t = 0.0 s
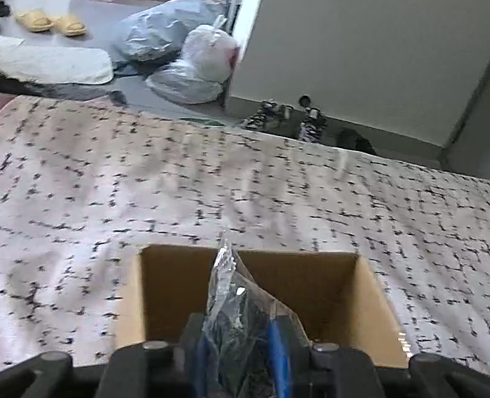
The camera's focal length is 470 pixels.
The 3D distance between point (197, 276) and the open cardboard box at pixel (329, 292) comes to 10.0 cm.
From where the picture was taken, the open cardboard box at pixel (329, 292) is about 33.3 cm away.
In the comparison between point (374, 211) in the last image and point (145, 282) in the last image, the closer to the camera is point (145, 282) in the last image.
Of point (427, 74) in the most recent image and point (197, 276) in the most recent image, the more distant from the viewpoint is point (427, 74) in the most recent image.
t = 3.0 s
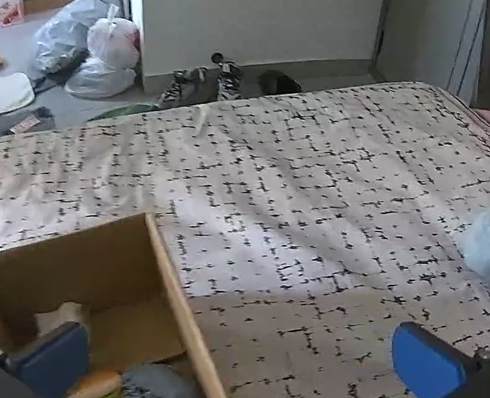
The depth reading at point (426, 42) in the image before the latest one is 153.1 cm.
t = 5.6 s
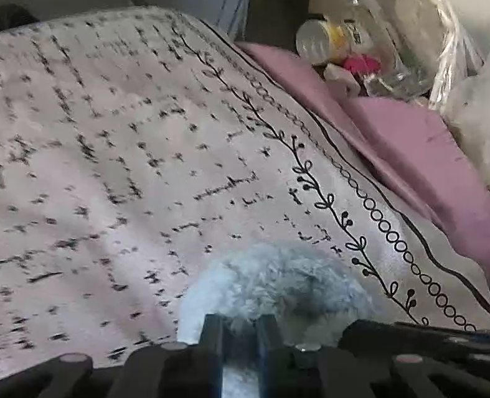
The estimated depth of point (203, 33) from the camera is 49.9 cm.
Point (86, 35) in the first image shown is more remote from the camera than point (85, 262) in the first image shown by 146.4 cm.
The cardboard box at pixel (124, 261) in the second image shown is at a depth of 37.0 cm.
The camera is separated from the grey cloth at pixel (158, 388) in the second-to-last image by 30.4 cm.
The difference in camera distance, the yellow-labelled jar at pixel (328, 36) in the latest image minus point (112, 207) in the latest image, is 28.3 cm.
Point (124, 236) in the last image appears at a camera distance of 29.5 cm.
